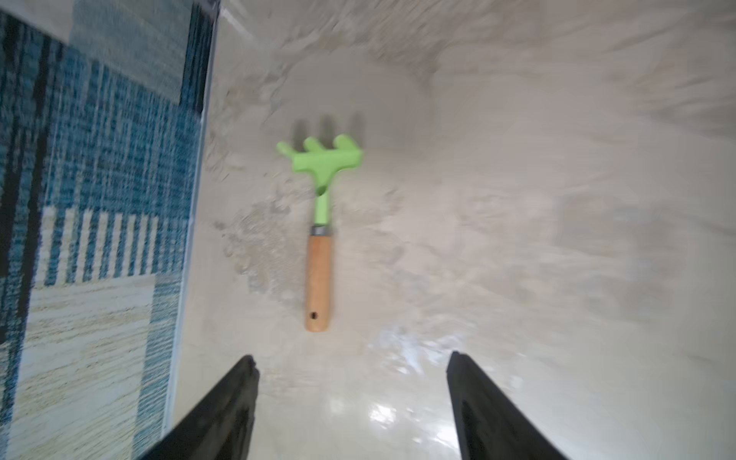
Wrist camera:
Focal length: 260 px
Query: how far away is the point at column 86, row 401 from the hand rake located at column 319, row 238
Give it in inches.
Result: about 11.9 in
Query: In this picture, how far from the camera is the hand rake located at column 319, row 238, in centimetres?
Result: about 24.4 cm
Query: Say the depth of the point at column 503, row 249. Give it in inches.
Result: about 8.3 in
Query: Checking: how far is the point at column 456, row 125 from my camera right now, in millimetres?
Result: about 227 mm
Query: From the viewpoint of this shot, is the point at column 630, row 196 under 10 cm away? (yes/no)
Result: no
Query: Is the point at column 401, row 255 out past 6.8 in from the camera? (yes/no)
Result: yes
